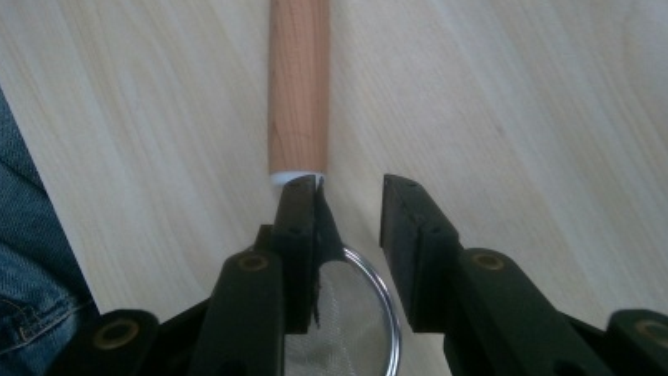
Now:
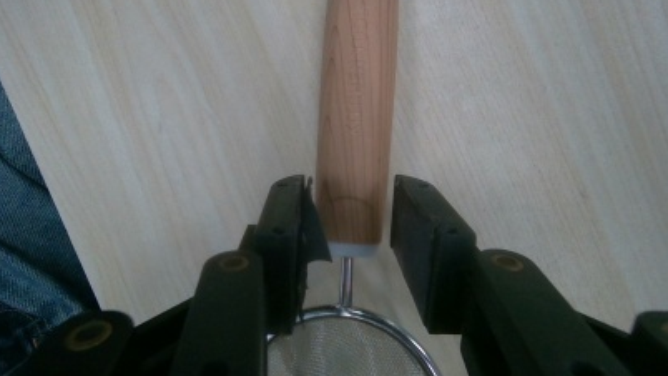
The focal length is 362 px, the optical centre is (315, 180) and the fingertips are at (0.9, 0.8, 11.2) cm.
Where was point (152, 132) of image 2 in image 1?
[130, 110]
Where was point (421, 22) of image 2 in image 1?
[351, 0]
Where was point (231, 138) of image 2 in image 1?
[199, 109]
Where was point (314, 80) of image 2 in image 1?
[267, 54]
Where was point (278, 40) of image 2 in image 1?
[235, 24]
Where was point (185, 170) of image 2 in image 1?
[159, 139]
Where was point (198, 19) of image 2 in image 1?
[167, 12]
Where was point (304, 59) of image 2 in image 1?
[258, 37]
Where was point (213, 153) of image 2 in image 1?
[184, 124]
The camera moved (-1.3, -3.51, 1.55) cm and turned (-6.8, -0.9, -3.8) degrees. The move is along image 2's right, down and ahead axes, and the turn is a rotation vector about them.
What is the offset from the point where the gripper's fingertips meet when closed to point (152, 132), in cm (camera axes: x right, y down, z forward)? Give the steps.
In image 1: (130, 110)
Lens distortion: small
Corrected for the turn = (130, 110) rotated by (6.8, 0.9, 3.8) degrees = (138, 53)
Disparity in y = 53 - 132 = -79 px
Pixels from centre = 53 - 180 = -127 px
Depth = (focal length * move down - pixels from centre * move ahead) / disparity = (362 * (-3.51) - (-127) * 1.55) / (-79) = (-1270.62 - (-196.85)) / (-79) = -1073.77 / (-79) = 13.6 cm
Right of the camera = (x - centre x) * depth / focal length = (152 - 315) * 13.6 / 362 = -6.1 cm
Down from the camera = (y - centre y) * depth / focal length = (132 - 180) * 13.6 / 362 = -1.8 cm
Offset = (right, down, depth) - fingertips = (-6.1, -1.8, 13.6) - (0.9, 0.8, 11.2) = (-7.0, -2.6, 2.4) cm
Is that point where the fingertips would close? no
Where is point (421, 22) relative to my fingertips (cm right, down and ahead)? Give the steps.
In image 1: (351, 0)
Lens distortion: small
Corrected for the turn = (351, 0) rotated by (6.8, 0.9, 3.8) degrees = (374, -54)
Disparity in y = -54 - 22 = -76 px
Pixels from centre = -54 - 180 = -234 px
Depth = (focal length * move down - pixels from centre * move ahead) / disparity = (362 * (-3.51) - (-234) * 1.55) / (-76) = (-1270.62 - (-362.7)) / (-76) = -907.92 / (-76) = 11.9 cm
Right of the camera = (x - centre x) * depth / focal length = (421 - 315) * 11.9 / 362 = 3.5 cm
Down from the camera = (y - centre y) * depth / focal length = (22 - 180) * 11.9 / 362 = -5.2 cm
Offset = (right, down, depth) - fingertips = (3.5, -5.2, 11.9) - (0.9, 0.8, 11.2) = (2.6, -6.0, 0.7) cm
Is that point where the fingertips would close? no
